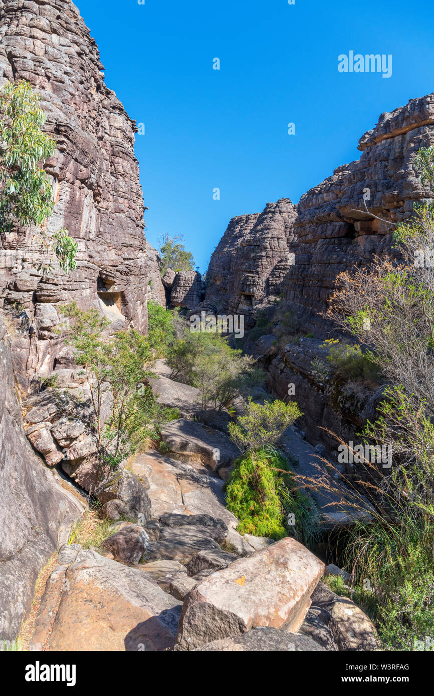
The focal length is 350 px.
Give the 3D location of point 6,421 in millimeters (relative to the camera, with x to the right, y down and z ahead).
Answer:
(-3370, 1182, 5547)

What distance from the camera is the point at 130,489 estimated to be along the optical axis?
27.0 ft

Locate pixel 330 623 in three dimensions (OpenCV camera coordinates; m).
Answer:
(1.64, 3.99, 5.02)

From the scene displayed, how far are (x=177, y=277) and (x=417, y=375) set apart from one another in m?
47.0

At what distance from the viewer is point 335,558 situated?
33.1ft

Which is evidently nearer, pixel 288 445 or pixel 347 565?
pixel 347 565

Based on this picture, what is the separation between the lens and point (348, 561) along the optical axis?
7367mm

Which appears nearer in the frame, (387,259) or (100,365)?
(100,365)

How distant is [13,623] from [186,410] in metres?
12.8

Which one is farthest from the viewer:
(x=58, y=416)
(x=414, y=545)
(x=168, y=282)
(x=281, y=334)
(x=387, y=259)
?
(x=168, y=282)

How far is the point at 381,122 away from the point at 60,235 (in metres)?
25.6

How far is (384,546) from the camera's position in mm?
6422

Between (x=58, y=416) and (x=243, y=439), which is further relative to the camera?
(x=243, y=439)

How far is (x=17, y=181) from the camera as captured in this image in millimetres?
7859

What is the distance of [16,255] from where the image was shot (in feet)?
36.7

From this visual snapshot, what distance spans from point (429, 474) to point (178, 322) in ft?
93.2

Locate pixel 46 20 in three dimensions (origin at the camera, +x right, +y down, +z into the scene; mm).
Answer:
(-6381, -12302, 13008)

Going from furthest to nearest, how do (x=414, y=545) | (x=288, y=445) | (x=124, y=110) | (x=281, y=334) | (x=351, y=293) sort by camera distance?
(x=281, y=334)
(x=124, y=110)
(x=288, y=445)
(x=351, y=293)
(x=414, y=545)

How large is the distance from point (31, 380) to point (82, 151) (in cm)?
925

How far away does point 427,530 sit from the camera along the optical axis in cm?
568

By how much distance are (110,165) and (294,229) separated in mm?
21412

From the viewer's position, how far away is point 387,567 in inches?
233

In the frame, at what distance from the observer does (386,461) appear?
8.61 metres
